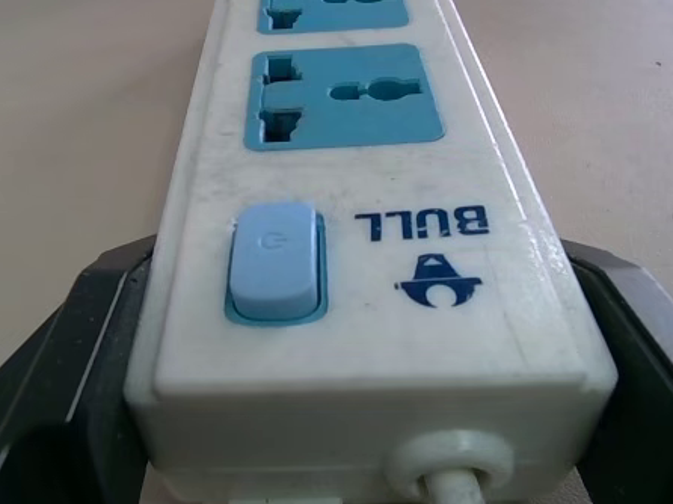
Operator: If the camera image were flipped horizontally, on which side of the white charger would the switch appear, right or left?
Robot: right
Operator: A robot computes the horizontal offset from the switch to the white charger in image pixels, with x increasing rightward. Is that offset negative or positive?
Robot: positive
